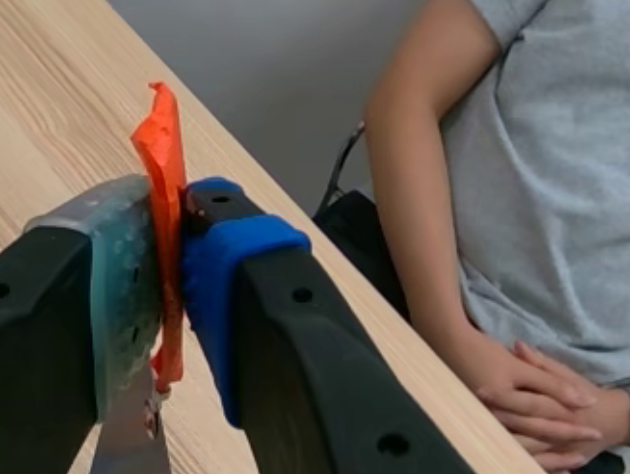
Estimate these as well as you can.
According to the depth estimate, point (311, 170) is 1221 millimeters from the camera.
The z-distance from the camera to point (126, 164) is 538 millimeters.
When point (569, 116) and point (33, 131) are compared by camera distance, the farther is point (569, 116).
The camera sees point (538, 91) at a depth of 777 millimeters.
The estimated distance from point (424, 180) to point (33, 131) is 414 millimeters.
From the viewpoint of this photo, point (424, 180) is 791 millimeters away.
